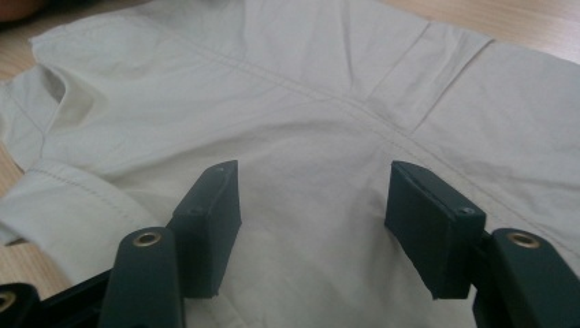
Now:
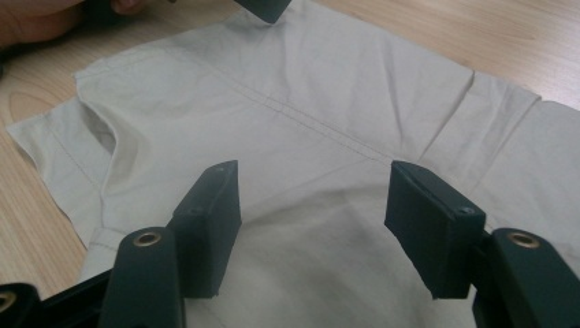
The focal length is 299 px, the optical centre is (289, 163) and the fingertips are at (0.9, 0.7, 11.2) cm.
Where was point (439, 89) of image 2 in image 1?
[393, 36]
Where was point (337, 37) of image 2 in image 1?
out of view
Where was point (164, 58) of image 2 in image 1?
[124, 24]
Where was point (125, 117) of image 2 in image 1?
[82, 78]
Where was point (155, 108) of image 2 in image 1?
[113, 70]
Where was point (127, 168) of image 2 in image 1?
[78, 118]
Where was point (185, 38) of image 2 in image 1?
[148, 8]
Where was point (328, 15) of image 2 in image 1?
out of view
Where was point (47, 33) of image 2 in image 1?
[13, 12]
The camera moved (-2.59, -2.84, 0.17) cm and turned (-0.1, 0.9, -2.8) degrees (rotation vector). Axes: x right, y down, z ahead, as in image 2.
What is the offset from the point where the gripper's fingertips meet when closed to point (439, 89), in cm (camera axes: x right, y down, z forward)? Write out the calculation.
Match in image 1: (393, 36)
Lens distortion: small
Corrected for the turn = (393, 36) rotated by (0.1, -0.9, 2.8) degrees = (394, 41)
Parallax in y = 41 − 89 = -48 px
Pixels from centre = 41 − 163 = -122 px
Depth = (focal length × move down − pixels from centre × move ahead) / parallax = (299 × (-2.84) − (-122) × 0.17) / (-48) = (-849.16 − (-20.74)) / (-48) = -828.42 / (-48) = 17.3 cm
Right of the camera = (x − centre x) × depth / focal length = (439 − 289) × 17.3 / 299 = 8.7 cm
Down from the camera = (y − centre y) × depth / focal length = (89 − 163) × 17.3 / 299 = -4.3 cm
From the fingertips = (right, down, depth) − fingertips = (8.7, -4.3, 17.3) − (0.9, 0.7, 11.2) = (7.8, -5.0, 6.1) cm
Would closing now pinch that exact spot? no
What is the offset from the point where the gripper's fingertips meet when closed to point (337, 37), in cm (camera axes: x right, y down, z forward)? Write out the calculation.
Match in image 1: out of view, so can't triangulate
Depth ≈ 21.0 cm
Right of the camera = (x − centre x) × depth / focal length = (337 − 289) × 21.0 / 299 = 3.4 cm
Down from the camera = (y − centre y) × depth / focal length = (37 − 163) × 21.0 / 299 = -8.8 cm
From the fingertips = (right, down, depth) − fingertips = (3.4, -8.8, 21.0) − (0.9, 0.7, 11.2) = (2.5, -9.5, 9.8) cm
Would closing now pinch that exact spot? no
